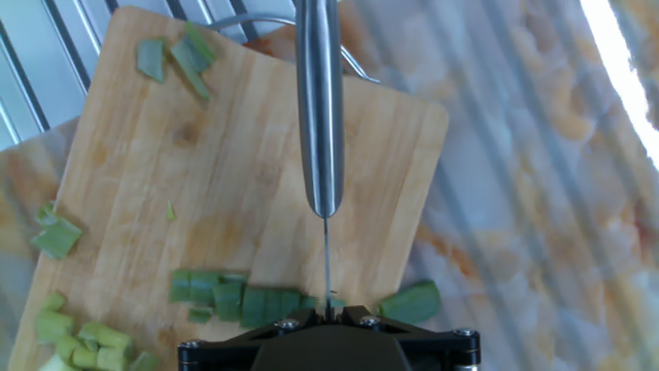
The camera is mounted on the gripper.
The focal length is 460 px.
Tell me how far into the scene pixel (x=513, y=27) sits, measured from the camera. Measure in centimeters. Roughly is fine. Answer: approx. 33 centimeters
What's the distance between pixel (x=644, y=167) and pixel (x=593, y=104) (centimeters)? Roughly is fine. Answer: approx. 6 centimeters
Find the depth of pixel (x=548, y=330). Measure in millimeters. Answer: approx. 334 millimeters
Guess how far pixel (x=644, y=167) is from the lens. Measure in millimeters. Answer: approx. 331 millimeters
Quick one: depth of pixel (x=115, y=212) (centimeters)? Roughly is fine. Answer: approx. 32 centimeters
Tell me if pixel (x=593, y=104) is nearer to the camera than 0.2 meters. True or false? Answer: false
